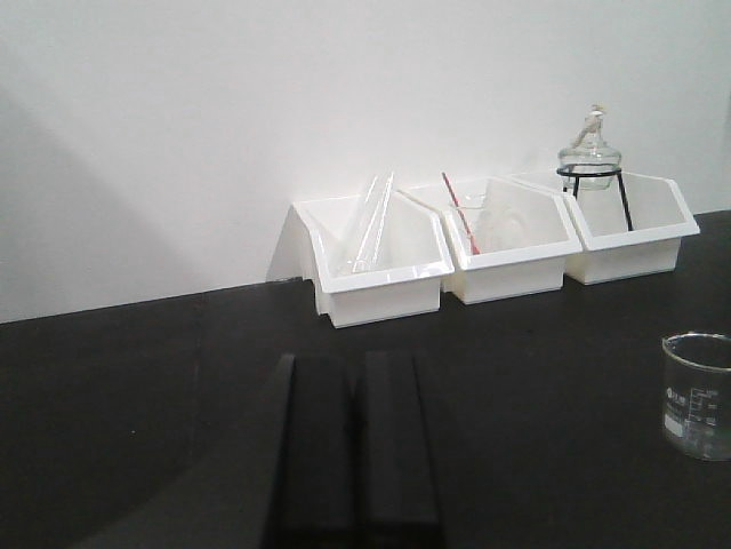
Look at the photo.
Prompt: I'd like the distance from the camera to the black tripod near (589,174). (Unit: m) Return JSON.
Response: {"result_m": 0.729}

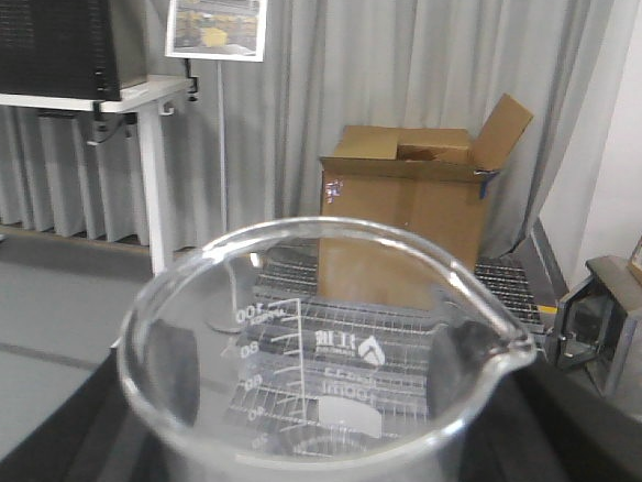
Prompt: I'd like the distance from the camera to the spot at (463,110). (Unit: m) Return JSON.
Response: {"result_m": 2.163}

